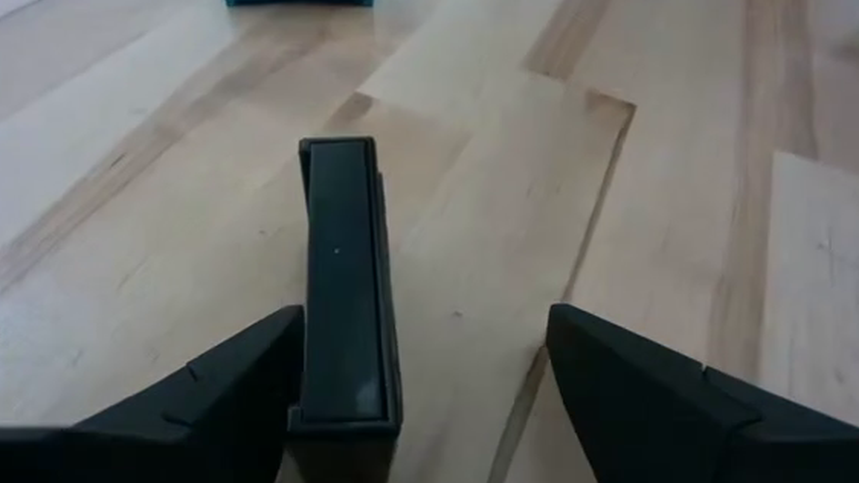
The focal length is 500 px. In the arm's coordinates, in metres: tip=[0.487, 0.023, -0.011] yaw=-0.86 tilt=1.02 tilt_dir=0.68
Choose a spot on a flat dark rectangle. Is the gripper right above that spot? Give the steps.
Flat dark rectangle: at (347, 287)
Spot straight below the gripper: (427, 333)
Offset right in the image ~ -0.018 m
Offset up in the image ~ -0.007 m (as if seen from straight overhead; perspective puts the point's pixel above the landing spot)
Image right, in the arm's axes = (cos(yaw), sin(yaw)) = (cos(-0.86), sin(-0.86)) = (0.652, -0.758)
Image up, in the arm's axes = (-sin(yaw), cos(yaw)) = (0.758, 0.652)
Move = offset right * image right + offset up * image up = -0.018 * (0.652, -0.758) + (-0.007) * (0.758, 0.652) = (-0.017, 0.009) m
New position = tip + move = (0.487, 0.023) + (-0.017, 0.009) = (0.470, 0.032) m
Distance to move = sqrt((-0.017)**2 + 0.009**2) = 0.019 m
Lined up (within 0.02 m)? 0.019 < 0.02, so yes
